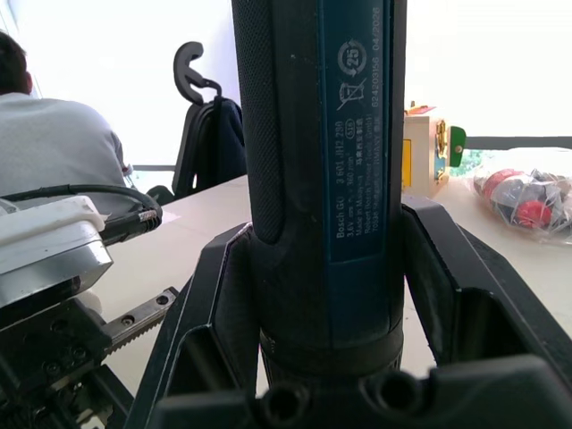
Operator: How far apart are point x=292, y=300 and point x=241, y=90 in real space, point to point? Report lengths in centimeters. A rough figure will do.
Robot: 4
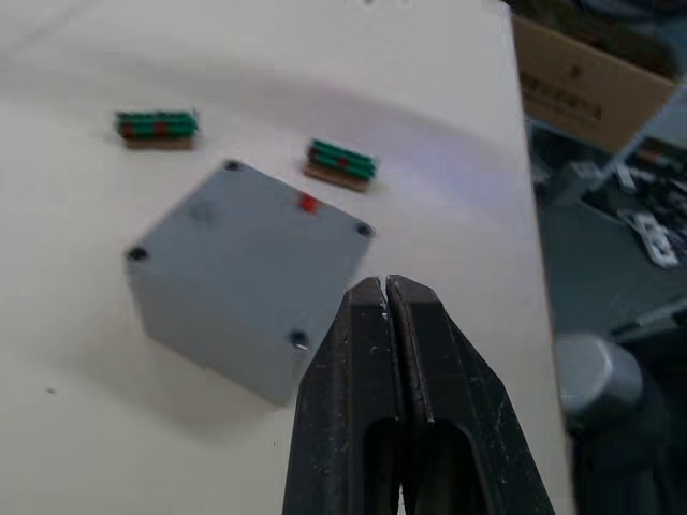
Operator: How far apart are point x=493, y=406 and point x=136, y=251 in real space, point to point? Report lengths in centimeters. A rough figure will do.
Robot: 14
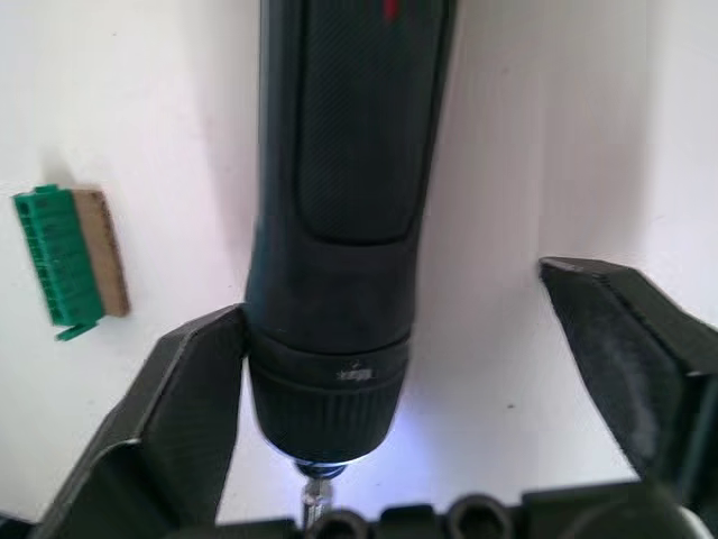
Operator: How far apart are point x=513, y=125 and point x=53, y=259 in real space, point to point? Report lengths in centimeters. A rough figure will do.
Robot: 13
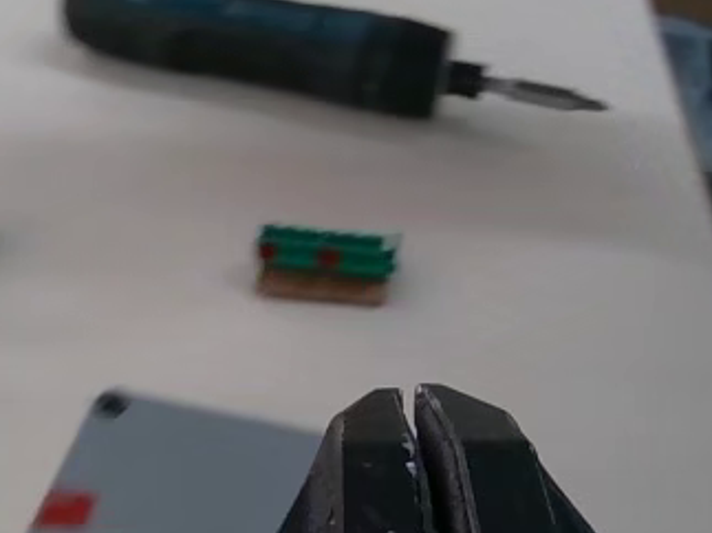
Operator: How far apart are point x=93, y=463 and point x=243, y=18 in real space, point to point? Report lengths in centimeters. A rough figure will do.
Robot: 23
